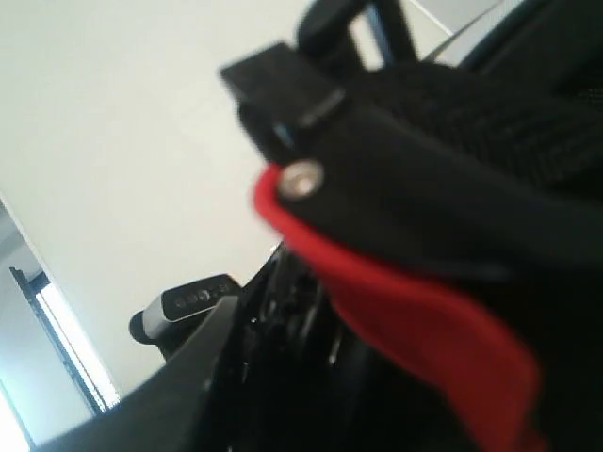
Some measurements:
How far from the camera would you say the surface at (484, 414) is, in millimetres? About 65 mm.
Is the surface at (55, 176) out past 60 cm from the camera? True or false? True.
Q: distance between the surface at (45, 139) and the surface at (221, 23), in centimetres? Looks like 42.0 cm.
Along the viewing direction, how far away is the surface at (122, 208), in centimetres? 82.5 cm or so.
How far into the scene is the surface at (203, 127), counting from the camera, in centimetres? The camera is 78.7 cm from the surface at (203, 127).
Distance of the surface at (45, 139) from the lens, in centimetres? Maybe 91.3 cm.
